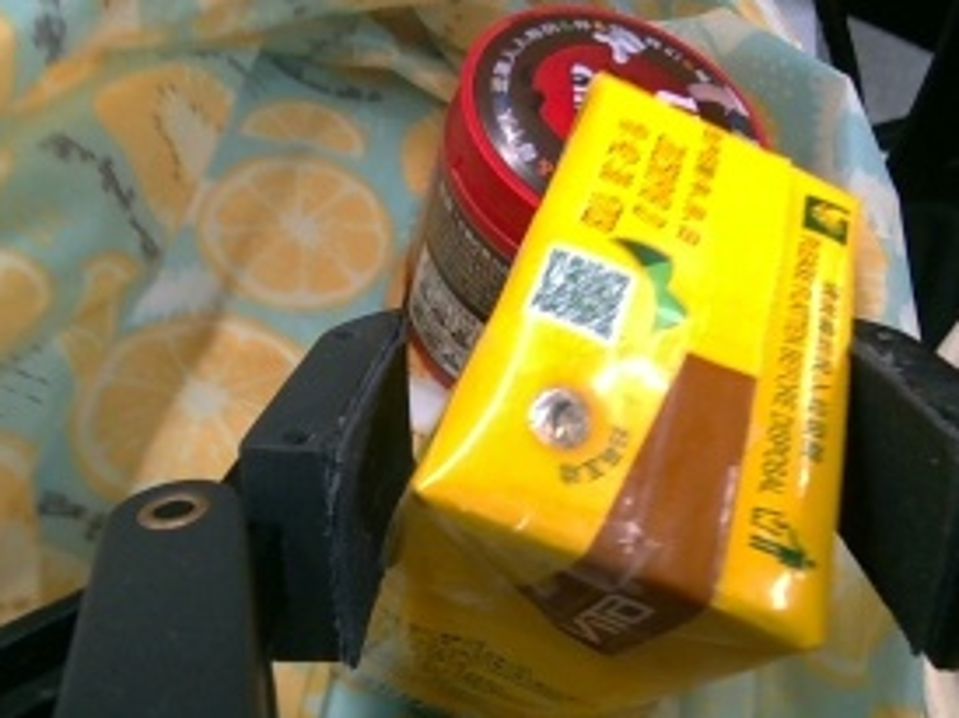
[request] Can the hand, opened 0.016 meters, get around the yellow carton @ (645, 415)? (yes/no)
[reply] No
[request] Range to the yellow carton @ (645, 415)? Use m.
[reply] Roughly 0.074 meters
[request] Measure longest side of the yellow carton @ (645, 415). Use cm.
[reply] Roughly 7.9 centimeters
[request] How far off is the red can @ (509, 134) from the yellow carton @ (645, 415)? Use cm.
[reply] Roughly 7.8 centimeters
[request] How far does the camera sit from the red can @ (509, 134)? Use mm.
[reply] Roughly 135 millimeters
